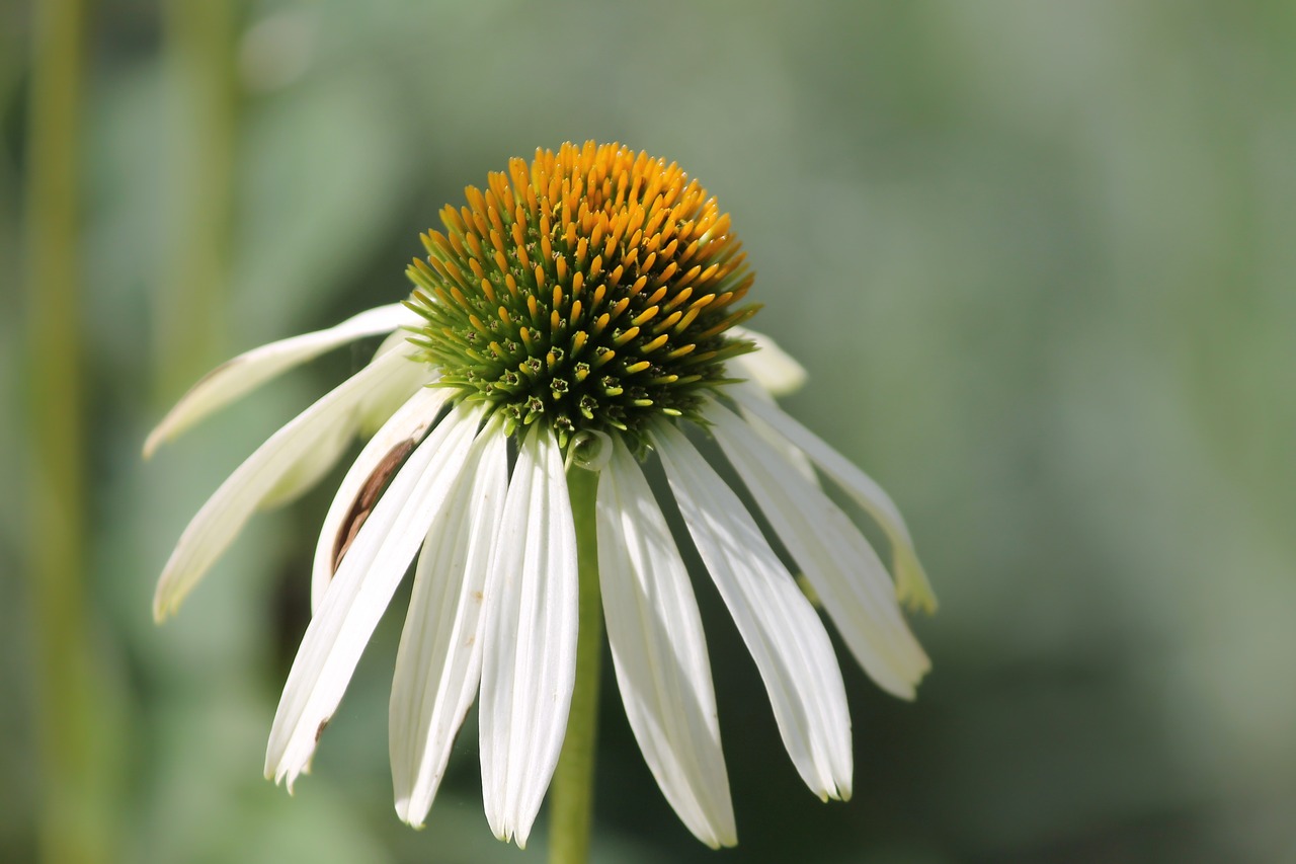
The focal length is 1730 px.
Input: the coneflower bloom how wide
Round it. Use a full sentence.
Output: The physical width of the coneflower bloom comes out to 3 inches.
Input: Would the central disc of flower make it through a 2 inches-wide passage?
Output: yes
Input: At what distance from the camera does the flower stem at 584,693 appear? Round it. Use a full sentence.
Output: The flower stem at 584,693 has a depth from the camera of 6 inches.
